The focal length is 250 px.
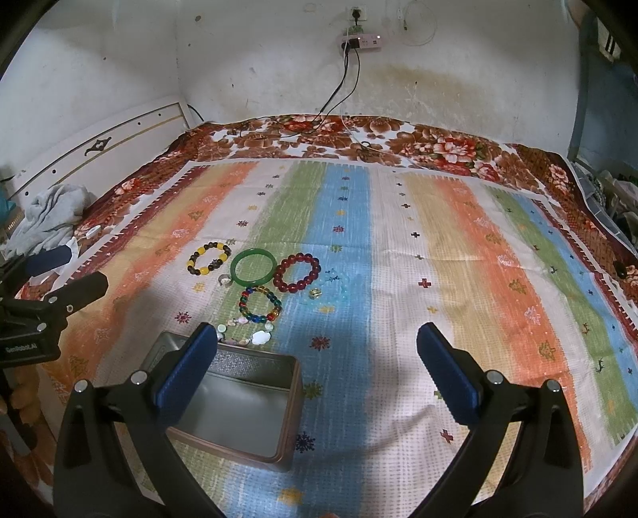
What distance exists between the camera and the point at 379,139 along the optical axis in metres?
0.85

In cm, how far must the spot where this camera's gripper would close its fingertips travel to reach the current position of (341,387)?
14.0

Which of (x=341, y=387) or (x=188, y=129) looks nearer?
(x=341, y=387)

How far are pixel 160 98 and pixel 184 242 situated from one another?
108.1 cm

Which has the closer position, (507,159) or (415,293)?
(415,293)

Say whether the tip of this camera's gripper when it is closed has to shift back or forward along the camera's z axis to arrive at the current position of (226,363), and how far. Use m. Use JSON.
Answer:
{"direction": "forward", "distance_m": 0.087}

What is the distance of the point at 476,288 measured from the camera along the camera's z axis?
12.89 inches

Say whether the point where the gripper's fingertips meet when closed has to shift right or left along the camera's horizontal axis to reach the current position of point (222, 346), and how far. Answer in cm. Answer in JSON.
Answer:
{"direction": "left", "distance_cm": 8.9}

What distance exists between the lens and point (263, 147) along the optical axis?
2.774 feet

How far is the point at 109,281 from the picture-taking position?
330 mm

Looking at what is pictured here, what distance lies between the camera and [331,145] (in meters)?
0.84

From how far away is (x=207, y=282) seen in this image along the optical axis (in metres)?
0.35

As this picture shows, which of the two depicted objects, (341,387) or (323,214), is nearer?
(341,387)

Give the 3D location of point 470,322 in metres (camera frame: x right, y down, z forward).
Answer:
(0.206, 0.088, 0.280)

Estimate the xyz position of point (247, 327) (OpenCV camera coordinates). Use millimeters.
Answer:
(-90, 88, 292)

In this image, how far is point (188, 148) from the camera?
3.007ft

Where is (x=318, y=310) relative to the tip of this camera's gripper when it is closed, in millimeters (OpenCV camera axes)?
(-2, 32, 182)

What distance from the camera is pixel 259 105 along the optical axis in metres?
1.03

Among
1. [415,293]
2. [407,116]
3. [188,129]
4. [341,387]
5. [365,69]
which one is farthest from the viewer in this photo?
[188,129]

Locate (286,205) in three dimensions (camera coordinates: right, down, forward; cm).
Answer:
(-7.0, -11.4, 52.0)

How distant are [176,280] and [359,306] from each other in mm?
286

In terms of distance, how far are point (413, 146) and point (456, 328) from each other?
769 millimetres

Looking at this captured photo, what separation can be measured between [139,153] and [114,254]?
73.0 cm

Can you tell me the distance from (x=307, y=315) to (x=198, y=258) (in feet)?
0.74

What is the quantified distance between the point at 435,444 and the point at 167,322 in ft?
1.16

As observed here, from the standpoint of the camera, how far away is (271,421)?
196 mm

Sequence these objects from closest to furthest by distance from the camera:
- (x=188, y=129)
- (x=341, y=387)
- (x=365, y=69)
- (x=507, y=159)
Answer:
1. (x=341, y=387)
2. (x=507, y=159)
3. (x=365, y=69)
4. (x=188, y=129)
